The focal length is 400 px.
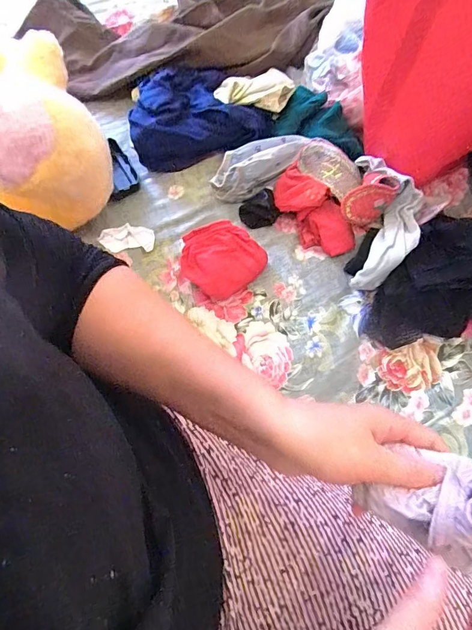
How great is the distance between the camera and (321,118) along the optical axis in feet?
1.880

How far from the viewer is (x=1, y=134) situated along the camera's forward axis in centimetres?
35.9

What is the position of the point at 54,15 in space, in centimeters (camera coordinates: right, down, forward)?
(-31.3, -51.7, 68.2)

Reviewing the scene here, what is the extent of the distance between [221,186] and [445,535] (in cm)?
47.0

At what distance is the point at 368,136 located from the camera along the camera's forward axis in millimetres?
525

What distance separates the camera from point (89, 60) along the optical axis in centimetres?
68.7

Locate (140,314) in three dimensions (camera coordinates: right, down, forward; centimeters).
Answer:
(-7.0, -0.1, 29.1)

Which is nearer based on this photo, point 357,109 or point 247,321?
point 247,321

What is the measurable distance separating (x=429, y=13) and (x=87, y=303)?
413 millimetres

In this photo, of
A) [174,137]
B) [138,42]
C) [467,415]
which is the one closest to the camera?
[467,415]

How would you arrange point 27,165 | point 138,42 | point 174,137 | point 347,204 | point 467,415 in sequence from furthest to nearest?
point 138,42, point 174,137, point 347,204, point 467,415, point 27,165

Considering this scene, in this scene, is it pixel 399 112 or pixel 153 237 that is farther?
pixel 153 237

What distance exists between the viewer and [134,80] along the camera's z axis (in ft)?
2.120

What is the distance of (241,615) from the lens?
342 millimetres

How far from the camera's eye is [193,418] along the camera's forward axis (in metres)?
0.292

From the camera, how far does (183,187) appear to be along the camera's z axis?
1.978 ft

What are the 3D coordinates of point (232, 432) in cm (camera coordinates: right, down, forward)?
(-0.3, 8.3, 28.0)

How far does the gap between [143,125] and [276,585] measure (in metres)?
0.580

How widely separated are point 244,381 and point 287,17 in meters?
0.619

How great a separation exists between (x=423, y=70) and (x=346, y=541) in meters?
0.482

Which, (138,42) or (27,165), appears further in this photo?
(138,42)

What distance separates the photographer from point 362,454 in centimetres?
25.3

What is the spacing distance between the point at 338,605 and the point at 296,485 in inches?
3.93
